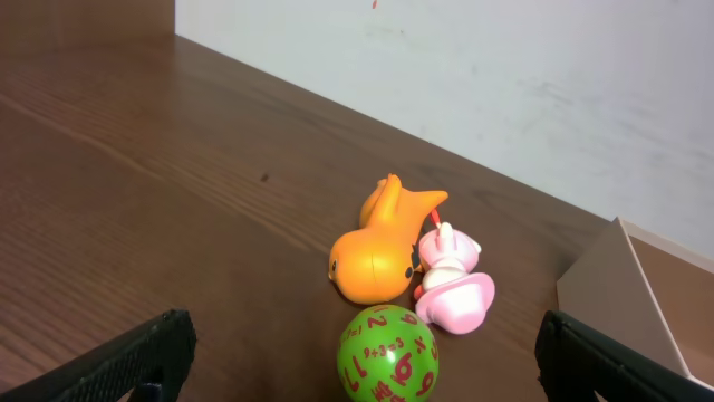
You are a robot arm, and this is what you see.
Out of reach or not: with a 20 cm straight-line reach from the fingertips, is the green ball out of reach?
no

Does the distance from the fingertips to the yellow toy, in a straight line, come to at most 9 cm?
no

